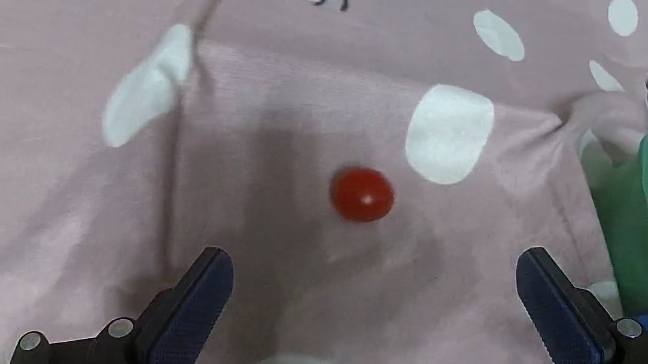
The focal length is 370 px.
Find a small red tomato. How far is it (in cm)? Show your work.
Position in the image: (361, 192)
Opposite edges: (331, 194), (394, 194)
Size in the image = 394 − 331 = 63 px
True size ≈ 3.2 cm
Distance from the camera = focal length × true size / size in the image = 370 × 3.2 / 63 = 18.8 cm
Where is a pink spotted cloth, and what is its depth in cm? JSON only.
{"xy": [118, 98], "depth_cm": 16.4}
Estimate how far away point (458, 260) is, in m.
0.21
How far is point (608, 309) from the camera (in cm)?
19.5
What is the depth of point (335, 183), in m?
0.19
